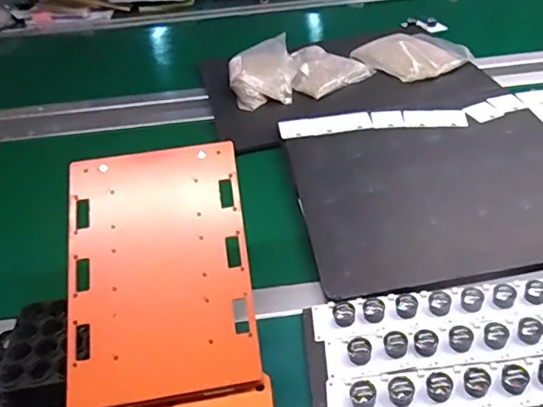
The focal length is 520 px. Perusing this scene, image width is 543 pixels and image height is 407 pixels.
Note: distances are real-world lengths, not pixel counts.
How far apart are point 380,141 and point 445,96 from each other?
201mm

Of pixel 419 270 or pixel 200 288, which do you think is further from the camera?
pixel 419 270

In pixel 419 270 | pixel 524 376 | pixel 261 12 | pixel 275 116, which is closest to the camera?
pixel 524 376

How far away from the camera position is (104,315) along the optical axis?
464 millimetres

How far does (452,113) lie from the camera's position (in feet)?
2.537

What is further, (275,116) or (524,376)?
(275,116)

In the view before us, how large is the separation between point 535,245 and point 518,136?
230 mm

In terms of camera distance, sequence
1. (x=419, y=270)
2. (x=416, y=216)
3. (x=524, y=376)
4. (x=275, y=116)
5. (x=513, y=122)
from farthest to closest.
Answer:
(x=275, y=116) > (x=513, y=122) > (x=416, y=216) > (x=419, y=270) > (x=524, y=376)

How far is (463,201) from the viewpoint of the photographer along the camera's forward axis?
0.633 m

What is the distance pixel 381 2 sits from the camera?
1365 millimetres

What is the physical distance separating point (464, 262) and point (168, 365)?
328mm

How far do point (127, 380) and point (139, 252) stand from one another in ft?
0.368

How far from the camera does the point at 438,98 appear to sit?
0.859 metres

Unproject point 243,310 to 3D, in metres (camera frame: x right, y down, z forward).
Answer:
(-0.024, 0.095, 0.461)

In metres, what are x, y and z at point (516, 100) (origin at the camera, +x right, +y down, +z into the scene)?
(0.388, -0.164, 0.789)

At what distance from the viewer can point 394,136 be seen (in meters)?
0.757

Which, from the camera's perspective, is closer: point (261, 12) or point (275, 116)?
point (275, 116)

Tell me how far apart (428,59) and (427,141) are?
9.26 inches

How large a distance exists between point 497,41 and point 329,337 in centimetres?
117.6

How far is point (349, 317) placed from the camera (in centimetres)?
51.1

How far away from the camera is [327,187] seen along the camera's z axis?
0.674m

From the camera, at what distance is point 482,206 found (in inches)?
24.43

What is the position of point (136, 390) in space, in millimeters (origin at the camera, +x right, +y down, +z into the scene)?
(-111, 155, 437)
